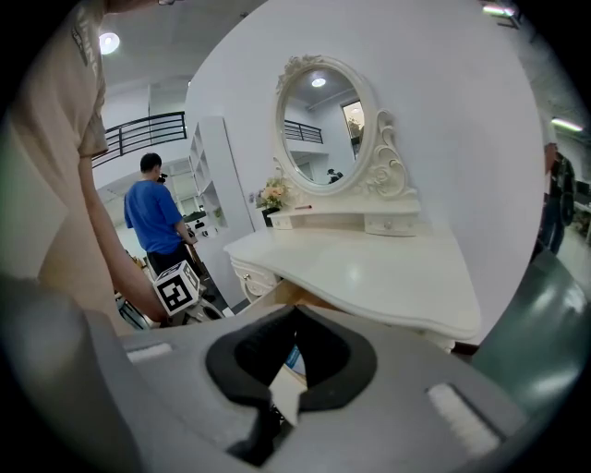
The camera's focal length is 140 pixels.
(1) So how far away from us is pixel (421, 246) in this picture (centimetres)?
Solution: 30.2 centimetres
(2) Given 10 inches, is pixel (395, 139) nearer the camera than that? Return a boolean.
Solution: false
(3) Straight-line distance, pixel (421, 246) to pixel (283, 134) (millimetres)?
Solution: 848 millimetres
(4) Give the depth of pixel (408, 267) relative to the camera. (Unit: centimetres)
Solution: 25.1 centimetres
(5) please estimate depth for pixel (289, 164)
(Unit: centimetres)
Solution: 74.2 centimetres
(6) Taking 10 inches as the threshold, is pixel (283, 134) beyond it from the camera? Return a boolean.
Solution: true
